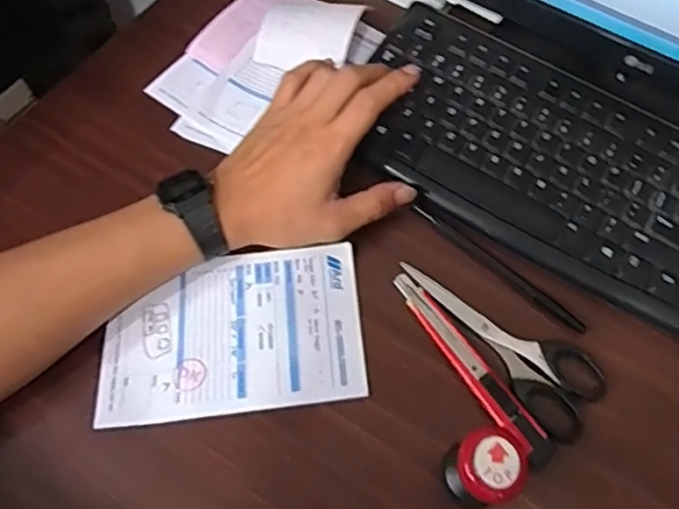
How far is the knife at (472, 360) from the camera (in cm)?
40.1
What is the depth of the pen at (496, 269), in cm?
44.5
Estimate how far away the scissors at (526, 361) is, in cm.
41.8
